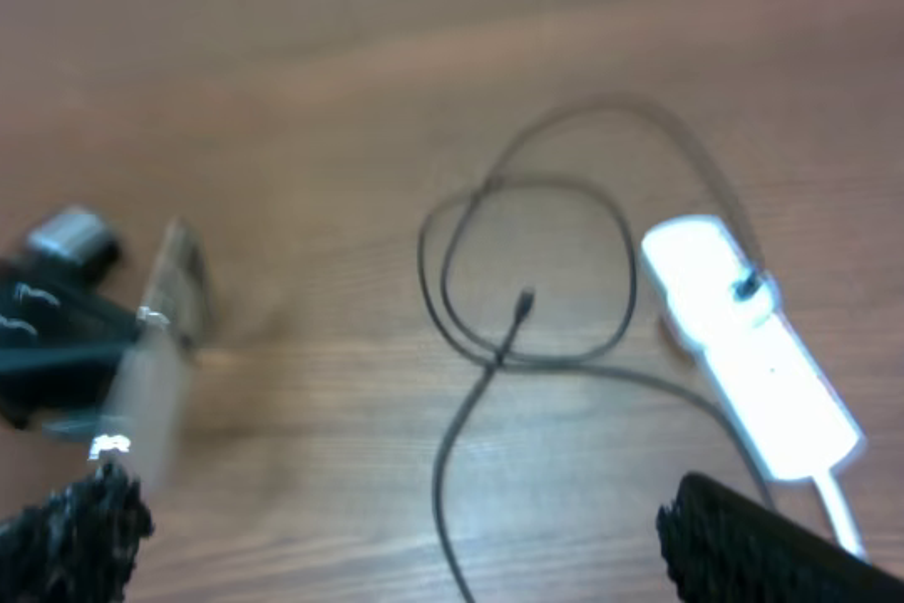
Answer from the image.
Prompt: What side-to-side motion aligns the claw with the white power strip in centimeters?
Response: The off-center distance of the white power strip from the gripper centerline is 22.3 cm to the right.

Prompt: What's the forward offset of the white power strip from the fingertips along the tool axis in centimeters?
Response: Counting only the direction the gripper points, the white power strip is ahead of the jaw tips by 26.8 cm.

